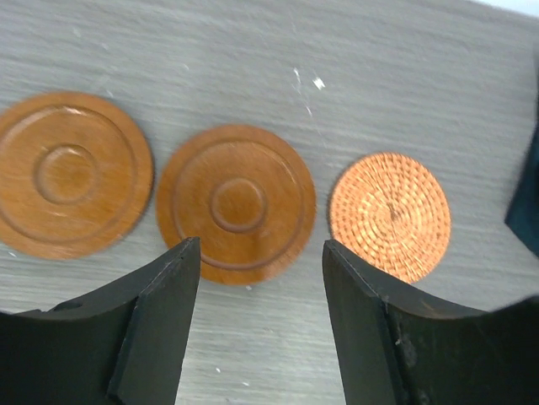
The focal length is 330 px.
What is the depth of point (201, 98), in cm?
24.0
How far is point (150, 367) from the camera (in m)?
0.086
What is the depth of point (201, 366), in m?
0.220
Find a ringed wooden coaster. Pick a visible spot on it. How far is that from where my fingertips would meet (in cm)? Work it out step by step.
Where the fingertips would meet: at (260, 246), depth ≈ 14.9 cm
Ringed wooden coaster: at (237, 187), depth ≈ 22.9 cm
Ahead = object depth − fingertip depth = 22.9 − 14.9 = 8.0 cm
Right of the fingertips ≈ -1.7 cm
Down from the fingertips ≈ -3.1 cm
Total distance = √(ahead² + right² + down²) = √(8.0² + (-1.7)² + (-3.1)²) = 8.7 cm
